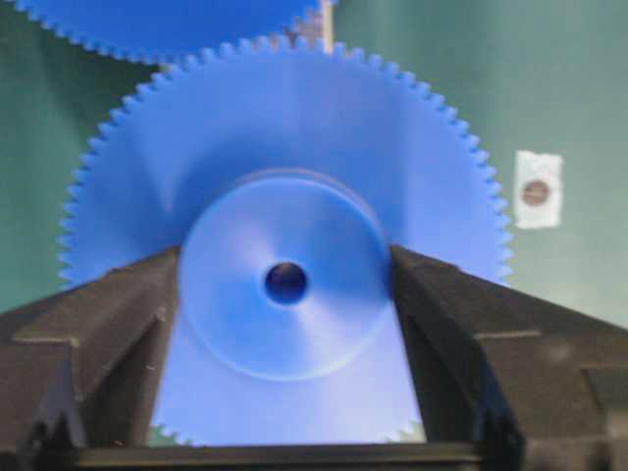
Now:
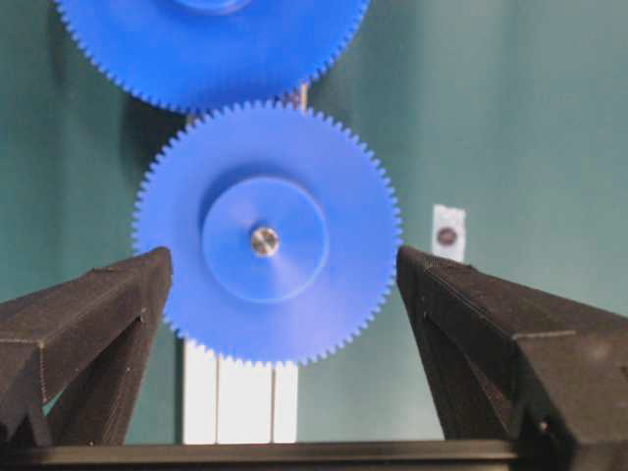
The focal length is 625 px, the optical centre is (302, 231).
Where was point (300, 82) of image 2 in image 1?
[320, 4]
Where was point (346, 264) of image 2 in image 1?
hidden
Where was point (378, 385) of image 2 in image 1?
hidden
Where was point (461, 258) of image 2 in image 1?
[554, 220]
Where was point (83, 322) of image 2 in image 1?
on the gripper
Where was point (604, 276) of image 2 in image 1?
out of view
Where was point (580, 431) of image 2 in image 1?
on the gripper
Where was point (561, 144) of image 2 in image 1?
out of view
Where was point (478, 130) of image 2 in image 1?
[583, 38]
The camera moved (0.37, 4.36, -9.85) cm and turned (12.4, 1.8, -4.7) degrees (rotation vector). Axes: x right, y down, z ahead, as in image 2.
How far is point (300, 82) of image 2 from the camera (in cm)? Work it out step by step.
In image 1: (320, 4)
Lens distortion: small
With the camera's turn undone = (320, 4) rotated by (-12.4, -1.8, 4.7) degrees = (312, 149)
Parallax in y = 149 − 82 = 67 px
Pixels from centre = 149 − 231 = -82 px
Depth = (focal length × move down − pixels from centre × move ahead) ÷ parallax = (625 × 4.36 − (-82) × (-9.85)) ÷ 67 = (2725 − 807.7) ÷ 67 = 1917.3 ÷ 67 = 28.6 cm
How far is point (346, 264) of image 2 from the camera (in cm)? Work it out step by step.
In image 1: hidden, so can't triangulate
Depth ≈ 28.2 cm
